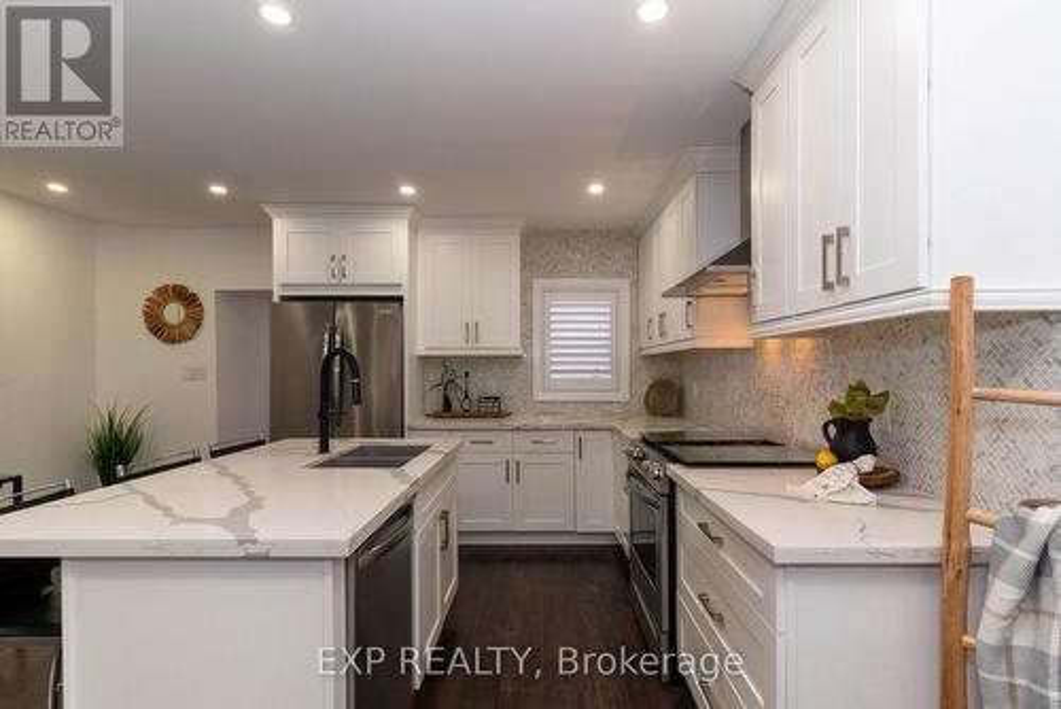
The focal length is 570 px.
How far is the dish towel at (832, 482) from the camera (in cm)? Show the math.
Opposite edges: (788, 494), (873, 493)
True size: about 23.3 cm
Size in pixels = sqrt((873 - 788)^2 + (494 - 493)^2) = 85 px
Distance from the camera = focal length * true size / size in pixels = 570 * 23.3 / 85 = 156.2 cm
